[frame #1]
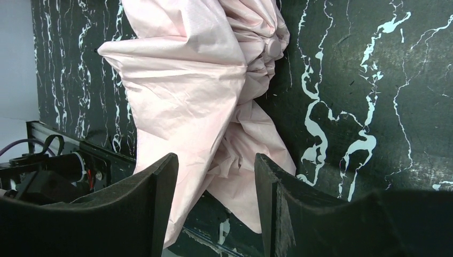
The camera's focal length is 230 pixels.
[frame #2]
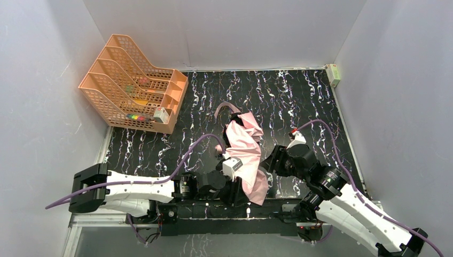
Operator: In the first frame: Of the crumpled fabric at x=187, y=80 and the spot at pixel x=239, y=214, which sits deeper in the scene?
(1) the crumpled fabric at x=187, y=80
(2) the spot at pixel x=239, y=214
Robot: 2
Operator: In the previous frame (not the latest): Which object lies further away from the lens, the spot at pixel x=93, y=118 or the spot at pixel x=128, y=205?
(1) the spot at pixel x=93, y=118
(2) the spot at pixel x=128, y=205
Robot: 1
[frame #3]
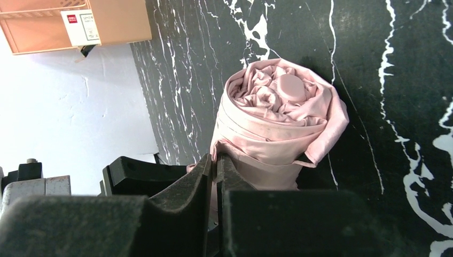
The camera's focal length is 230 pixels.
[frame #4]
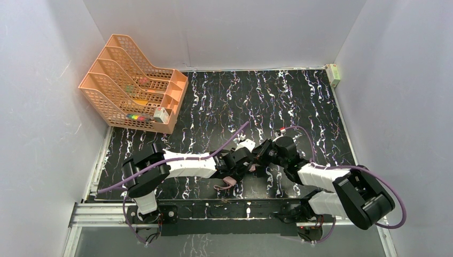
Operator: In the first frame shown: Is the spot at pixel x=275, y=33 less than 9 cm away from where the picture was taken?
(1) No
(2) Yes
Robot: 1
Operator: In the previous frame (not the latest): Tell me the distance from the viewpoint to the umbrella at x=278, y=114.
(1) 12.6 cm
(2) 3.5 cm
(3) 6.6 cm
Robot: 1
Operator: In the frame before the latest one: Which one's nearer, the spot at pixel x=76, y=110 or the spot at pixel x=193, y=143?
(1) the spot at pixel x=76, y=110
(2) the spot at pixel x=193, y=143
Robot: 2
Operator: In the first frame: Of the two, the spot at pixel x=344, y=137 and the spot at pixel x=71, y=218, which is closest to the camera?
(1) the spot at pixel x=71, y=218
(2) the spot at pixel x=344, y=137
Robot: 1
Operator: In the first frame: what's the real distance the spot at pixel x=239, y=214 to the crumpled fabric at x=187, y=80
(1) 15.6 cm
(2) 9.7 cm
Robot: 1
